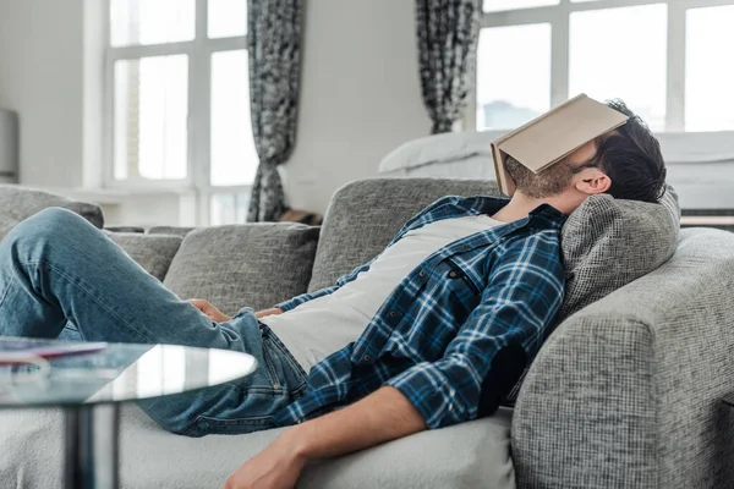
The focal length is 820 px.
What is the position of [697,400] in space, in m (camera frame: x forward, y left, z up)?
(1.03, -0.42, -0.20)

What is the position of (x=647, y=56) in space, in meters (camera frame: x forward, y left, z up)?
(4.72, -1.62, 1.08)

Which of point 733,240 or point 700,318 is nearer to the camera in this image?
point 700,318

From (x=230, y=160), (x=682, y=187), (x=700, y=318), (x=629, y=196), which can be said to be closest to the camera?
(x=700, y=318)

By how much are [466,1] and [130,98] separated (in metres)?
2.81

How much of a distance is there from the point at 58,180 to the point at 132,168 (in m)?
0.55

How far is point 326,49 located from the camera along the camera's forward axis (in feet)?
17.5

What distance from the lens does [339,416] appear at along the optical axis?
1.00 metres

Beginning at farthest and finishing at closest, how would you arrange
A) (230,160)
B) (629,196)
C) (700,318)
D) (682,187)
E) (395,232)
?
(230,160), (682,187), (395,232), (629,196), (700,318)

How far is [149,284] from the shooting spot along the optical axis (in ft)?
3.82

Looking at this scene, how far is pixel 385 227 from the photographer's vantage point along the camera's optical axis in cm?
177

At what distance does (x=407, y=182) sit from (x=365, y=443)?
0.93m

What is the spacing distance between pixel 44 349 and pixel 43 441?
33cm

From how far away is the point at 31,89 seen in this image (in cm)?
613

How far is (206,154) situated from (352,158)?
130 centimetres

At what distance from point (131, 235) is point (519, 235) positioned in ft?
4.18

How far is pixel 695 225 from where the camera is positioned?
263cm

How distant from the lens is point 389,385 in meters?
1.05

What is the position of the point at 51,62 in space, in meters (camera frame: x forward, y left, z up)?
(6.06, 2.34, 1.35)

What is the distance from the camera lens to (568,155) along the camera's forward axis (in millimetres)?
1399

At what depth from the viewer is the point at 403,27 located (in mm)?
5074

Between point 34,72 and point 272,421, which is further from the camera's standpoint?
point 34,72

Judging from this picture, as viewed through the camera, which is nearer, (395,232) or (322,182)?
(395,232)
